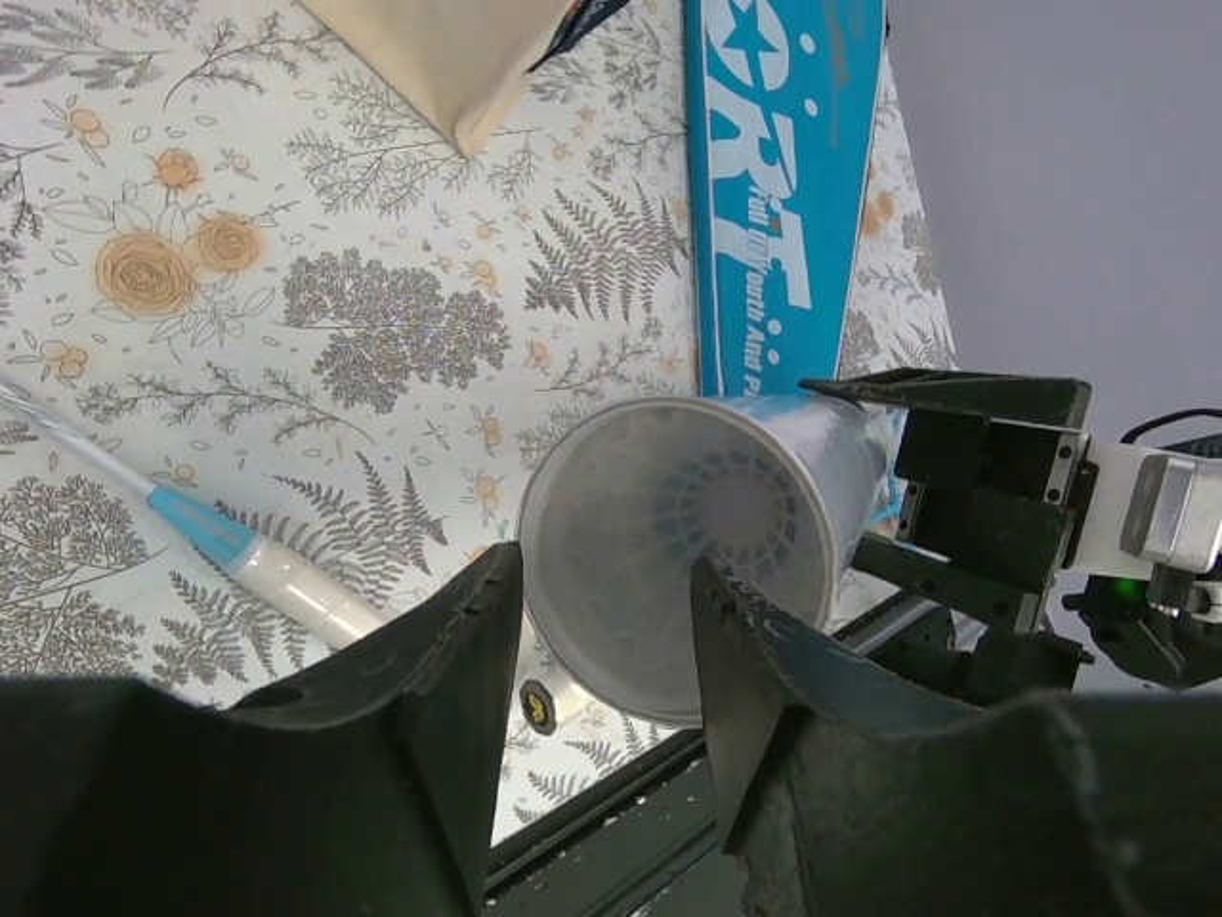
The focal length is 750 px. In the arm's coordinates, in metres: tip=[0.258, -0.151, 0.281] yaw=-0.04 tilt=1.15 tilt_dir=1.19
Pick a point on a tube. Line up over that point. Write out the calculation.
Tube: at (631, 478)
Spot straight below the gripper: (554, 564)
Offset right in the image ≈ 0.014 m
Offset up in the image ≈ 0.020 m
Image right, in the arm's axes = (cos(yaw), sin(yaw)) = (cos(-0.04), sin(-0.04)) = (0.999, -0.040)
Image up, in the arm's axes = (-sin(yaw), cos(yaw)) = (0.040, 0.999)
Move = offset right × image right + offset up × image up = 0.014 × (0.999, -0.040) + 0.020 × (0.040, 0.999) = (0.015, 0.019) m
New position = tip + move = (0.258, -0.151) + (0.015, 0.019) = (0.273, -0.132) m
Length of the move = √(0.015² + 0.019²) = 0.024 m
Already lined up (within 0.02 m)? 0.024 ≥ 0.02, so no
